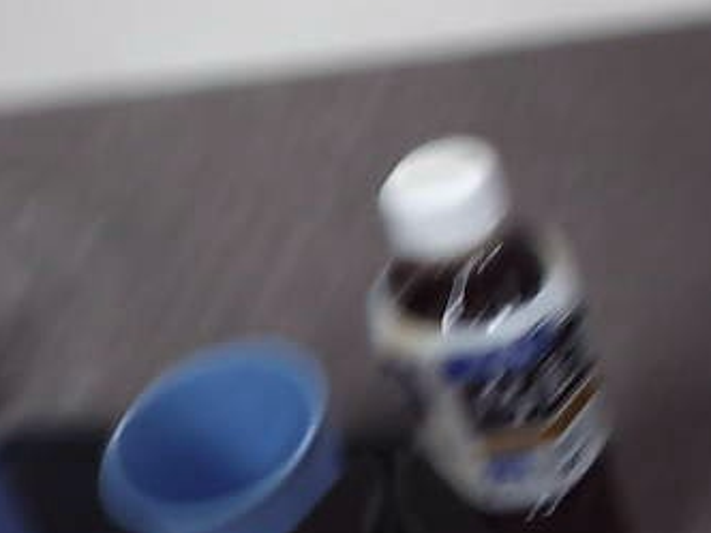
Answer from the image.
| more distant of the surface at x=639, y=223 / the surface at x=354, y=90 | the surface at x=354, y=90 |
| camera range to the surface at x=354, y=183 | 65 centimeters |
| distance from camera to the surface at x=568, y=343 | 27 centimeters |
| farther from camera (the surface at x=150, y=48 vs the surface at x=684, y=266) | the surface at x=150, y=48 |
